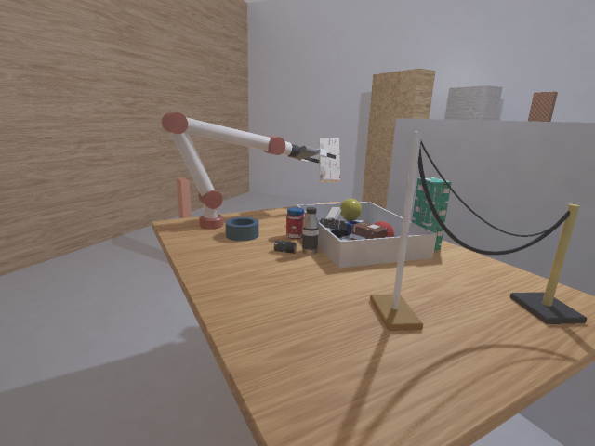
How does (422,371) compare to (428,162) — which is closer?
(422,371)

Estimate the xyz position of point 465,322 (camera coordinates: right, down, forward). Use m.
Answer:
(0.336, 0.200, 0.684)

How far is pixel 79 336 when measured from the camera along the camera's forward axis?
171.8 cm

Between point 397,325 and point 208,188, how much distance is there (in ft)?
2.563

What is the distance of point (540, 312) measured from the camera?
0.701 meters

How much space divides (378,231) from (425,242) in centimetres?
14.3

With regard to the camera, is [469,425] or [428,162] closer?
[469,425]

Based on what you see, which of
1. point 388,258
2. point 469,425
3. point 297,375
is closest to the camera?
point 469,425

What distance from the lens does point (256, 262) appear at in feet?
3.070

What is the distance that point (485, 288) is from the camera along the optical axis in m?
0.830

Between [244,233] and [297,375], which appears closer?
[297,375]

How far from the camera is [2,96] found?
85.66 inches

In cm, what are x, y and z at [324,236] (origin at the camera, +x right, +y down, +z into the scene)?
(8.1, 4.0, 100.4)

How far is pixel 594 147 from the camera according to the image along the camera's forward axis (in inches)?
40.97

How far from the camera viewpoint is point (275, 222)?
1298 millimetres

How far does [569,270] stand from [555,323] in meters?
0.596

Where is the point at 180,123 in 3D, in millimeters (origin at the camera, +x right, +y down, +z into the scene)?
(-359, -308, 1050)

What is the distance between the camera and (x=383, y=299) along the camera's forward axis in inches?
28.84

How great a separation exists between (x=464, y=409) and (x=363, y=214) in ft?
3.023

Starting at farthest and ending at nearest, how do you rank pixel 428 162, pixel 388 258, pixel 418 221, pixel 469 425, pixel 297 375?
pixel 428 162
pixel 418 221
pixel 388 258
pixel 297 375
pixel 469 425

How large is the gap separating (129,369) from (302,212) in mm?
1099

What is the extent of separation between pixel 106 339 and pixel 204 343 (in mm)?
493

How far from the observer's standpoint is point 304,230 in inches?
39.00
